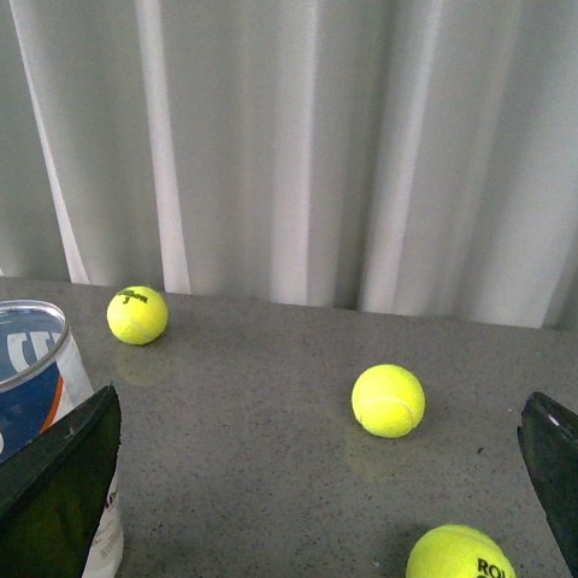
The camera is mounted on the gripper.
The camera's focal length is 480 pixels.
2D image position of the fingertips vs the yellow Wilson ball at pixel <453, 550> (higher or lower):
higher
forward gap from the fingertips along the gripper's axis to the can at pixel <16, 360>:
12.3cm
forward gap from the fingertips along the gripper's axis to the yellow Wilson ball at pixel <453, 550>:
10.2cm
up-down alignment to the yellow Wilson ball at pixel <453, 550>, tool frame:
21.7cm down
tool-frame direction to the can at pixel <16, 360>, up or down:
down
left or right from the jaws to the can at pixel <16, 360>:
left
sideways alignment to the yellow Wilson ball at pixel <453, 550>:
10.5cm right
